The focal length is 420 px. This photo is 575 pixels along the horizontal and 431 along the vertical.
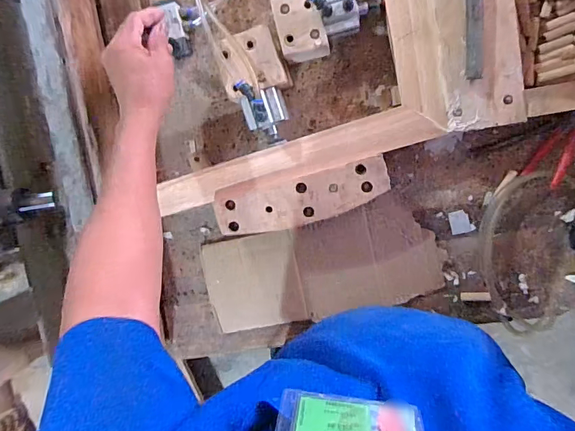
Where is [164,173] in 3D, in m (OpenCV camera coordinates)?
(-0.190, -0.067, 0.655)

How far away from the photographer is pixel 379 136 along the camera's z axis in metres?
0.568

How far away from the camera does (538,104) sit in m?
0.506

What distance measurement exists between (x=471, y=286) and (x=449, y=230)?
9.2 cm

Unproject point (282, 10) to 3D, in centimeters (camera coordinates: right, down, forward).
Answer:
(-0.6, -26.9, 52.7)

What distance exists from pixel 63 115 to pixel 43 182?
0.193 meters

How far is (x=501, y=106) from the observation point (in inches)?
20.43

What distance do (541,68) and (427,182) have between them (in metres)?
0.222

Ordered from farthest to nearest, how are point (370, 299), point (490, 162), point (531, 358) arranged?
point (531, 358), point (370, 299), point (490, 162)

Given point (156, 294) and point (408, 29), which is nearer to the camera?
point (156, 294)

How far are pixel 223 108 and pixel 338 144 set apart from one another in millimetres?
191

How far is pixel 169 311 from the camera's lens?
0.710 m

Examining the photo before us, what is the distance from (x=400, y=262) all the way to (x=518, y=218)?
0.185 meters

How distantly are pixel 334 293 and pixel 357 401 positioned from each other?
343 mm

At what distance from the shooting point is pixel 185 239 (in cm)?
67.8

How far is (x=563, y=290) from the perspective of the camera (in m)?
0.621

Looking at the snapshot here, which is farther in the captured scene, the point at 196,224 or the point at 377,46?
the point at 196,224

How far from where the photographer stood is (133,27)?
0.497m

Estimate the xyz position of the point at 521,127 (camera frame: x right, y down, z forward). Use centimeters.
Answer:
(33.6, -12.6, 57.0)

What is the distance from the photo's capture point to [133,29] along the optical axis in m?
0.495

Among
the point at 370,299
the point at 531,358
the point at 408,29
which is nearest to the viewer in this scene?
the point at 408,29

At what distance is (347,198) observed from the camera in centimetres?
57.1
